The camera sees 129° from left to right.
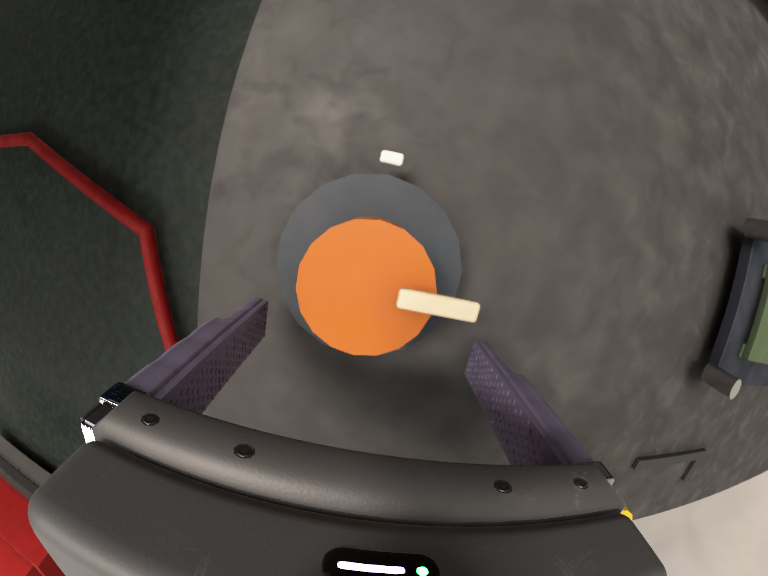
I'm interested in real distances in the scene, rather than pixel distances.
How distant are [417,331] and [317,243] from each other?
63 millimetres

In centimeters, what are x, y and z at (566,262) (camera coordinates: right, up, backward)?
(14.5, 2.0, -24.5)

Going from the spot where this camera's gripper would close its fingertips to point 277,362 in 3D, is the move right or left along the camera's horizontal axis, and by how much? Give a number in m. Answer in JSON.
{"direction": "left", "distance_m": 0.076}

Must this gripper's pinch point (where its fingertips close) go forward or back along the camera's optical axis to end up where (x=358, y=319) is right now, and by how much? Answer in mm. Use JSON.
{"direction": "back", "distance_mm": 45}

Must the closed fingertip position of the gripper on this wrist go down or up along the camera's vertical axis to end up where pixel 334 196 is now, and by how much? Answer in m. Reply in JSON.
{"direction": "up", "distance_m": 0.088}

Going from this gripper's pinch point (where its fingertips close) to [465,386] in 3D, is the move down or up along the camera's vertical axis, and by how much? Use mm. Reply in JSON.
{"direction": "down", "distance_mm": 49}

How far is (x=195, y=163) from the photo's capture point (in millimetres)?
1050

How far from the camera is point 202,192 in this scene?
3.530 ft

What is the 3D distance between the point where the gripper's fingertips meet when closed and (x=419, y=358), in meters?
0.07

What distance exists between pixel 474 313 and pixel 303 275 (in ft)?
0.27

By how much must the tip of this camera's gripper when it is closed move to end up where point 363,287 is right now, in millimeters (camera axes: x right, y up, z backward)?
(0, 32, 49)

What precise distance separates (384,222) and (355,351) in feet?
0.21

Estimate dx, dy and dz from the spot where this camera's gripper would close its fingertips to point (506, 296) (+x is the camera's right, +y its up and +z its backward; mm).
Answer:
(103, 25, -45)

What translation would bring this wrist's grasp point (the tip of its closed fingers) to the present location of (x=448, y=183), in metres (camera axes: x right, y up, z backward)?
(0.054, 0.105, -0.025)

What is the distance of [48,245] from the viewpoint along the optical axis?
108.5cm

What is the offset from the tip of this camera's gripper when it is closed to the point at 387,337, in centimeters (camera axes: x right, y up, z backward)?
(1.1, 0.8, 4.3)

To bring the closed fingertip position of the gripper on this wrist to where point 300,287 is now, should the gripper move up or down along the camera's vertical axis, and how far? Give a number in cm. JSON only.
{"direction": "up", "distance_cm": 3.2}

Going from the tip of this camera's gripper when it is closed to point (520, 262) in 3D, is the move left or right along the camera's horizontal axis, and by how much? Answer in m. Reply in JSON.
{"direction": "right", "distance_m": 0.112}

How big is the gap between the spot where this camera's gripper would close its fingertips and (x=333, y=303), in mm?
55

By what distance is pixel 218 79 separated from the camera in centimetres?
98.0
